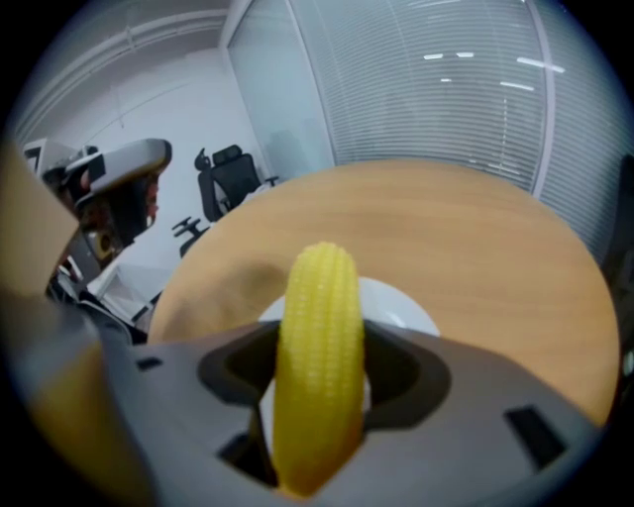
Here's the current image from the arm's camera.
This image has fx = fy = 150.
**Question:** i need the depth for the white plate
Use cm. A rough figure will do. Answer in JSON.
**Answer:** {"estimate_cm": 11}

**Question:** Less than 46 centimetres between the lens and the point at (x=423, y=185)? Answer in JSON.
**Answer:** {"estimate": true}

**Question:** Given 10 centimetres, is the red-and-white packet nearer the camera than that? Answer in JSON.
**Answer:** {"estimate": null}

**Question:** What depth does the camera see the point at (x=220, y=168) at? Use cm. A rough figure will do. Answer in JSON.
**Answer:** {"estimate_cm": 132}

**Question:** Any corn cob in view? Answer in JSON.
**Answer:** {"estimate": true}

